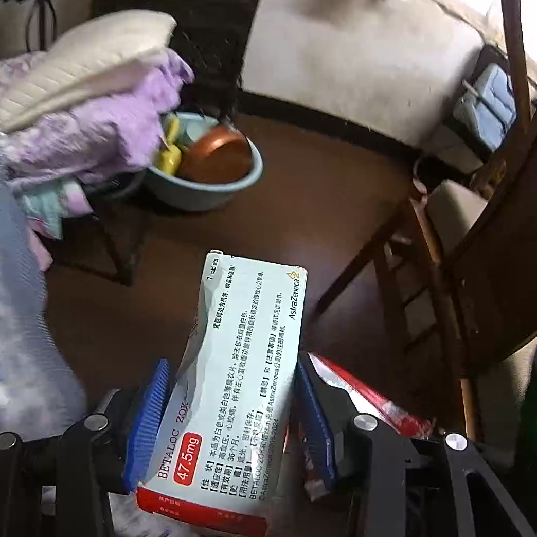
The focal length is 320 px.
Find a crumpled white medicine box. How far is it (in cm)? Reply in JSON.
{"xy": [242, 364], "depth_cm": 10.8}
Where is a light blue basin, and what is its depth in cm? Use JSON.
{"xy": [211, 164], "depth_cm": 80.8}
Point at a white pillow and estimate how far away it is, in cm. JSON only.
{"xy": [97, 71], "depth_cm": 38.3}
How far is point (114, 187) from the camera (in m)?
0.527
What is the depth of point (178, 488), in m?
0.082
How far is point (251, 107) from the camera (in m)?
1.339
